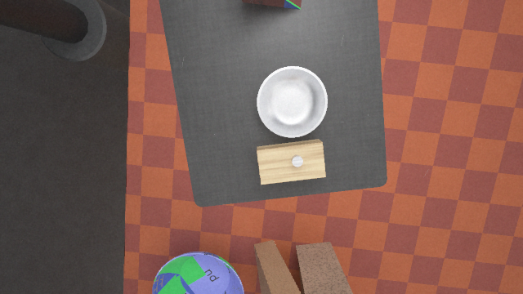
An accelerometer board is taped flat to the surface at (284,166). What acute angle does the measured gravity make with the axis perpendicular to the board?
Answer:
Approx. 0°
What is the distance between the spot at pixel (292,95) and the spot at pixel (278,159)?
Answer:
Approx. 3.5 inches
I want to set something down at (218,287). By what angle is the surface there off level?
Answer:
Approx. 0°
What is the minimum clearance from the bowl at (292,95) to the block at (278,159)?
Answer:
Approx. 0.4 inches
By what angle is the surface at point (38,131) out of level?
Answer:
Approx. 90°
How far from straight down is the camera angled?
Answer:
Approx. 10°
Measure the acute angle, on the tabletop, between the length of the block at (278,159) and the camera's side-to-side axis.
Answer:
Approx. 7°
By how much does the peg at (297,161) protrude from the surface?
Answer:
Approx. 0.4 inches
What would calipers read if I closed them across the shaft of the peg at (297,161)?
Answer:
Approx. 0.5 inches
